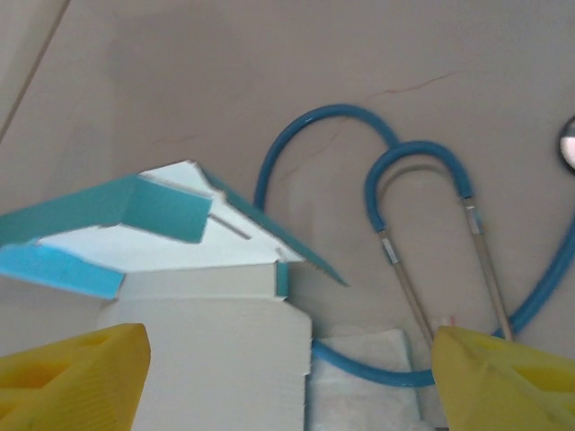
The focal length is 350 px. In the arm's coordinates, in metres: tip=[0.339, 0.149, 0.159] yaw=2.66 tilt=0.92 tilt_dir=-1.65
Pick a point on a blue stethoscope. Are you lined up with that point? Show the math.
Blue stethoscope: at (416, 379)
Going straight down, the gripper lands at: (396, 345)
Error right in the picture ≈ 0.011 m
Error up in the picture ≈ -0.018 m
Picture right, in the arm's axes = (cos(yaw), sin(yaw)) = (cos(2.66), sin(2.66)) = (-0.886, 0.463)
Picture up, in the arm's axes = (-sin(yaw), cos(yaw)) = (-0.463, -0.886)
Move = error right × picture right + error up × picture up = 0.011 × (-0.886, 0.463) + (-0.018) × (-0.463, -0.886) = (-0.001, 0.021) m
Goal = tip + move = (0.339, 0.149) + (-0.001, 0.021) = (0.338, 0.170) m
Distance to move = √((-0.001)² + 0.021²) = 0.021 m
Lined up (within 0.02 m)? 0.021 ≥ 0.02, so no
